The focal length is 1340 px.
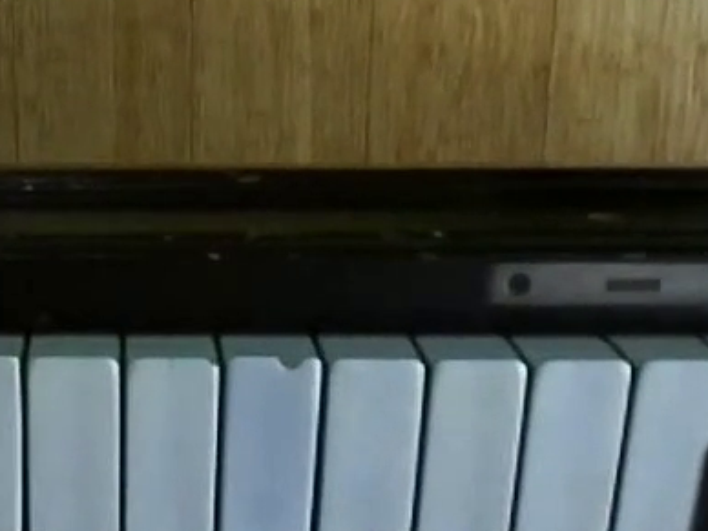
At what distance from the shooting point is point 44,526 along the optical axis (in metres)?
0.315

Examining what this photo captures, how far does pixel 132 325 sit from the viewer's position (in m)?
0.322

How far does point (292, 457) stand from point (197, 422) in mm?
24

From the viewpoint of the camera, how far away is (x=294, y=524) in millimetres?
326

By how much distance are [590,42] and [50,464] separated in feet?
2.751

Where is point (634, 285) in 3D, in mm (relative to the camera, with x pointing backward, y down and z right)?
(-344, 5, 65)

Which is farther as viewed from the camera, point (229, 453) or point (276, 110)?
point (276, 110)

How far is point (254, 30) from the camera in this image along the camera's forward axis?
103.4 cm

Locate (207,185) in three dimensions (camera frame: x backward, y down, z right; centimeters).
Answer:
(-36.5, -2.2, -4.0)

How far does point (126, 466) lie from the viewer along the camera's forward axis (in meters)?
0.314

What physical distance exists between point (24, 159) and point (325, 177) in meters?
0.700

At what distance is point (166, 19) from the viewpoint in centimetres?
101.9

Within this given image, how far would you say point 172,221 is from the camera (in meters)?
0.339

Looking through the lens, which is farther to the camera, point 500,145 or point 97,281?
point 500,145

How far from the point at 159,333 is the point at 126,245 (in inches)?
0.90

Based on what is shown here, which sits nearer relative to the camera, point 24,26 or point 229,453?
point 229,453

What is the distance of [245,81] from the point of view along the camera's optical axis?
1042 millimetres

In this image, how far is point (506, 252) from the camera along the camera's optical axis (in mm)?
339

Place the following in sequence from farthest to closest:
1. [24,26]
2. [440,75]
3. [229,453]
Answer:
[440,75] → [24,26] → [229,453]

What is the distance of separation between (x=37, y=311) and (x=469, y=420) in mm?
106

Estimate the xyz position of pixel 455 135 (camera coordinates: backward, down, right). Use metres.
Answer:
(-1.085, -0.100, 0.074)

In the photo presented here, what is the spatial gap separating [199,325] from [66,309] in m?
0.033

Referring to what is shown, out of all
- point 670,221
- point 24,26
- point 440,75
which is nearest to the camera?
point 670,221
